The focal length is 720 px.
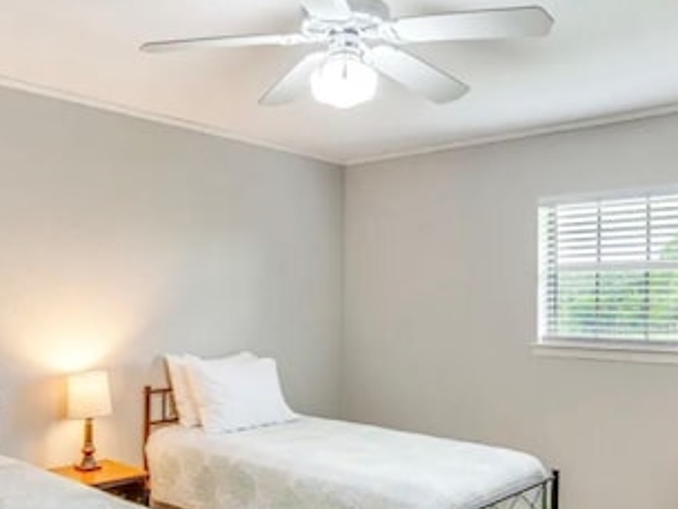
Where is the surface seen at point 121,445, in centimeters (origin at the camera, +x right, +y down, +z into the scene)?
(-125, 110, 399)

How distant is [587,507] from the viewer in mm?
4178

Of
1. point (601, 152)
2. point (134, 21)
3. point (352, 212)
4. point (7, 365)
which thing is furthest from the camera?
point (352, 212)

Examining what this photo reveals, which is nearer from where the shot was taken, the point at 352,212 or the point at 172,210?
the point at 172,210

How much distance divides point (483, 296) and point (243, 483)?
210 centimetres

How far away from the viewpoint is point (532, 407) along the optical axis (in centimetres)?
442

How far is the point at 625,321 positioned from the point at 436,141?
165 centimetres

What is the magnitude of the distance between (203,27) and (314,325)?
9.22 ft

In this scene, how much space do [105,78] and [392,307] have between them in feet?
8.39

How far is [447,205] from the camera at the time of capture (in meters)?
4.91

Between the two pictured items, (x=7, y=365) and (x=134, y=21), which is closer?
(x=134, y=21)

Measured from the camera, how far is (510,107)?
3983 mm

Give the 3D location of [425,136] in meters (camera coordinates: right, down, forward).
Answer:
(0.55, -0.75, 4.69)

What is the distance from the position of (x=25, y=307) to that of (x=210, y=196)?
139 cm

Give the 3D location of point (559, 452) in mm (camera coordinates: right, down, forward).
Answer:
(1324, 1201, 4309)

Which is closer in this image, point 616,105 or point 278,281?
point 616,105

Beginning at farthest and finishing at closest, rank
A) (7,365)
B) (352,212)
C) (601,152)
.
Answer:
(352,212) > (601,152) > (7,365)

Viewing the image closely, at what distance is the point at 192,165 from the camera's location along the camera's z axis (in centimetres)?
444

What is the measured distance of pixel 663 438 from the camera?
12.9 feet

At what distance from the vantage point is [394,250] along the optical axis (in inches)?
204

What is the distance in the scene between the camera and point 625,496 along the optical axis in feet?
13.3

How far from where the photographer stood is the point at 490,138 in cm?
469

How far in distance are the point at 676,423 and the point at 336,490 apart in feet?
6.75
